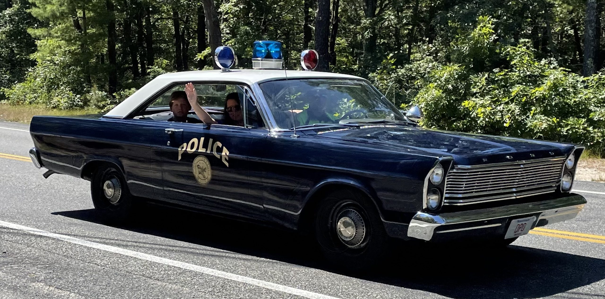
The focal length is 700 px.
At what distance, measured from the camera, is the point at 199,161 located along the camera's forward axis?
5.97m

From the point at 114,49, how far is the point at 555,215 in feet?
118

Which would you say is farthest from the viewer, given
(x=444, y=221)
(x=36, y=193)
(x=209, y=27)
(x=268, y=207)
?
(x=209, y=27)

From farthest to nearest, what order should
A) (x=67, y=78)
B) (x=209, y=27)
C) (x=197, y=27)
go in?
(x=197, y=27)
(x=67, y=78)
(x=209, y=27)

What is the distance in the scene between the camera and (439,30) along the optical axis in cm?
2525

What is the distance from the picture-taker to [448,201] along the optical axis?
15.4 ft

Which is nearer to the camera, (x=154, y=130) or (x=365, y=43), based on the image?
(x=154, y=130)

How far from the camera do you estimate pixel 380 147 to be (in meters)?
4.94

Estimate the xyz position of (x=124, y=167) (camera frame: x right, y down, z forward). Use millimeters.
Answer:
(-1712, 172, 6684)

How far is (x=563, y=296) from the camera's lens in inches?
184

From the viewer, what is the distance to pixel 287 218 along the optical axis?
17.8 feet

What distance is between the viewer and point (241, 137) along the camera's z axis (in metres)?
5.72

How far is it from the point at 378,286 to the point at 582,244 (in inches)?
96.3

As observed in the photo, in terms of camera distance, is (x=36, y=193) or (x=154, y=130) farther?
(x=36, y=193)

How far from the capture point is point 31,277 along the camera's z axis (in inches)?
195

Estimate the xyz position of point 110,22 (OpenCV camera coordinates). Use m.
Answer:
(-10.13, -6.74, 36.78)

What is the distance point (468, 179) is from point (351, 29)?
33.8m

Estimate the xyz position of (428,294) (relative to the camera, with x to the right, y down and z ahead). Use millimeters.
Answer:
(850, 976, 4688)

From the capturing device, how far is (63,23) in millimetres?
34969

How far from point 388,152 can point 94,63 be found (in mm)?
34999

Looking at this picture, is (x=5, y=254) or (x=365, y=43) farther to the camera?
(x=365, y=43)

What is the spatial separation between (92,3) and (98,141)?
29.9 m

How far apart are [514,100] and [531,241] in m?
8.57
